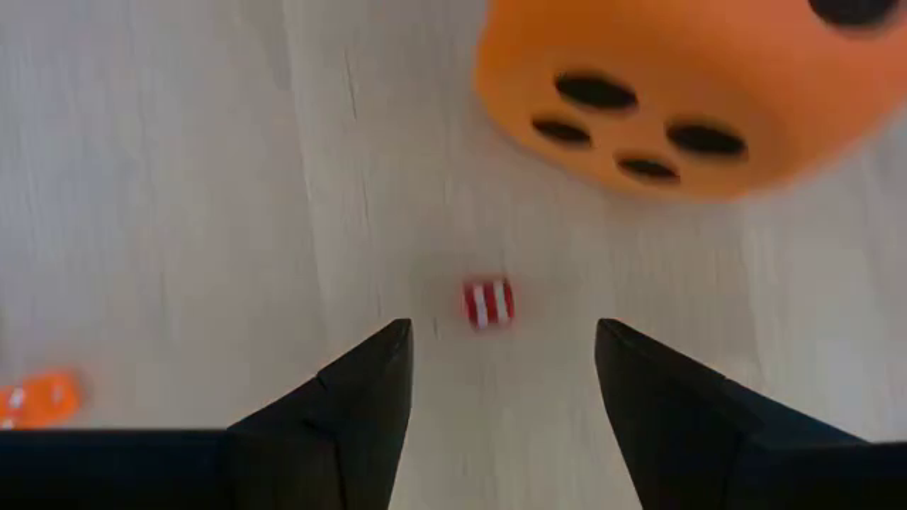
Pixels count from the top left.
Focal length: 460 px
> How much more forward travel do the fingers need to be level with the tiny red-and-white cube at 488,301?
Around 48 millimetres
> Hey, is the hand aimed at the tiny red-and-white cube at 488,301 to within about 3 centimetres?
Yes
